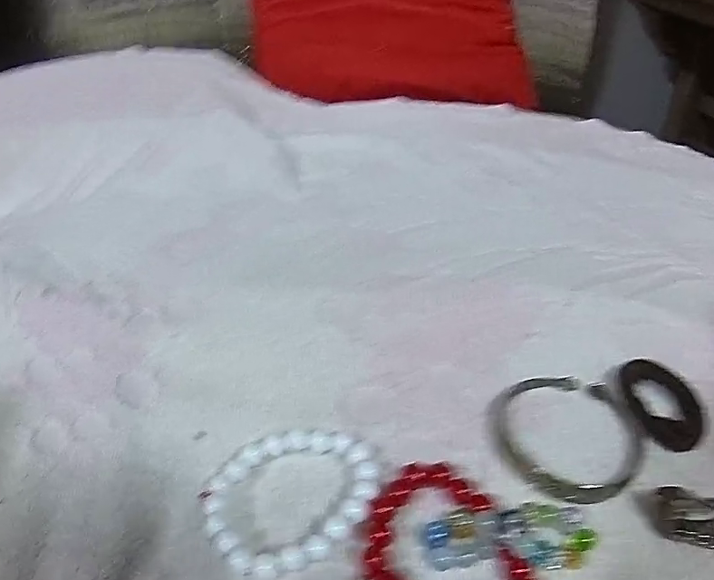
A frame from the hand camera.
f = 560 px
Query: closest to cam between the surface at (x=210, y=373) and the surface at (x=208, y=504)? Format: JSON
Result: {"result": "surface at (x=208, y=504)"}
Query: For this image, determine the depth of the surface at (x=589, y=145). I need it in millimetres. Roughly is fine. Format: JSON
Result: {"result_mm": 544}
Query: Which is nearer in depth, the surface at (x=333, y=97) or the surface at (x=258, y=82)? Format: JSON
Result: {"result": "surface at (x=258, y=82)"}
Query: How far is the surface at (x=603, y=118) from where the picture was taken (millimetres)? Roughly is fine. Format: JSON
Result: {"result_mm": 1074}
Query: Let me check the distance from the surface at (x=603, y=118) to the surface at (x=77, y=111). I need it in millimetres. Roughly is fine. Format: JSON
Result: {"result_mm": 1004}
